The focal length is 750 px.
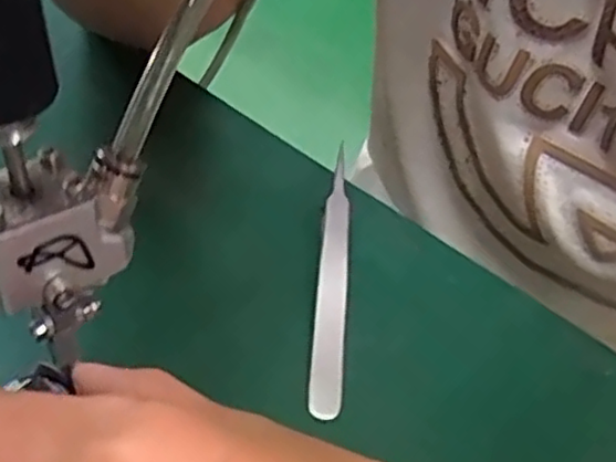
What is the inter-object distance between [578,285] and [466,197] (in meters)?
0.061

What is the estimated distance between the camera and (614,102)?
0.265 m

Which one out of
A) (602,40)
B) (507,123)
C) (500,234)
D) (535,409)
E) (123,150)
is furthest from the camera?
(500,234)

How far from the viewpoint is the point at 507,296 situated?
0.255 metres

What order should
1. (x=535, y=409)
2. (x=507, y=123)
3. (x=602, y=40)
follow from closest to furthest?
1. (x=535, y=409)
2. (x=602, y=40)
3. (x=507, y=123)

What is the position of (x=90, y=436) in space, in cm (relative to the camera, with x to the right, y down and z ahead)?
(-3.8, 3.5, 12.9)

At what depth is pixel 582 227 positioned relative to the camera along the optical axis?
0.291 m

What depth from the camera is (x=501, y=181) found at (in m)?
0.307

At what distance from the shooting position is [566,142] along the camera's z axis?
28.5cm

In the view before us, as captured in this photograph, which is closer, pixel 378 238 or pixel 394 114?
pixel 378 238

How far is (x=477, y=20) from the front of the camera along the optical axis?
280 millimetres

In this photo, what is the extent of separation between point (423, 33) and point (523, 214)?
0.283 ft

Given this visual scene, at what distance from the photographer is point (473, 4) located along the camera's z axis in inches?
11.01

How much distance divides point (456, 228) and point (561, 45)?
0.106 meters

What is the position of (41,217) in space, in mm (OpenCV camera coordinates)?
(-54, -3, 151)

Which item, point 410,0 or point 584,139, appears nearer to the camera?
point 584,139

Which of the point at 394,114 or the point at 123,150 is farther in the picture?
the point at 394,114

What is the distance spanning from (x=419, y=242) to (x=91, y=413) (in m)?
0.157

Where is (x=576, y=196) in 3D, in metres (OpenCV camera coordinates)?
(0.102, -0.013, 0.288)

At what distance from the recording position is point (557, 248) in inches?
11.85

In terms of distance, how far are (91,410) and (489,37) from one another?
0.206 m

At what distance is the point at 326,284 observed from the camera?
9.51 inches

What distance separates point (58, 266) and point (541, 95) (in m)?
0.194
